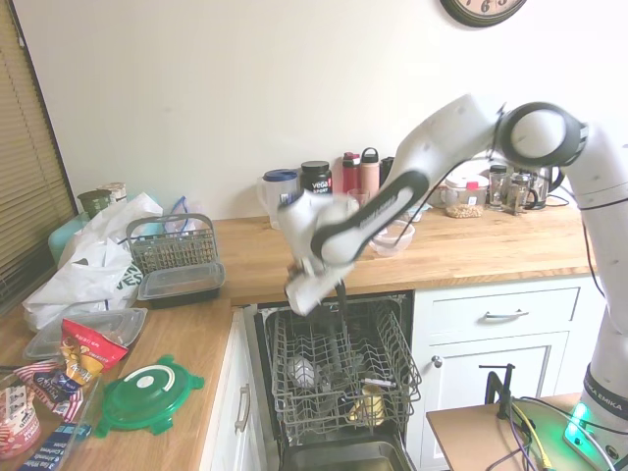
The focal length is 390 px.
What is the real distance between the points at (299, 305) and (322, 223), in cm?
21.7
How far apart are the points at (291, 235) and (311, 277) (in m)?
0.118
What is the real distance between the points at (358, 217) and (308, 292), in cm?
26.0
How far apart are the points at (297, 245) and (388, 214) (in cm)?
22.8
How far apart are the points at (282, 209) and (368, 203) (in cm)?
20.2
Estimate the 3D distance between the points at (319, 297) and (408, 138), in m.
0.414
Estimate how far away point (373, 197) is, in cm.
71.7
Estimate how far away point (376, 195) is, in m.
0.713
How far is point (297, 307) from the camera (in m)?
0.891
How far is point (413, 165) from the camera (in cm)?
69.3
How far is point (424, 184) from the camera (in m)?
0.693
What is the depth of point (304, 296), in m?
0.885
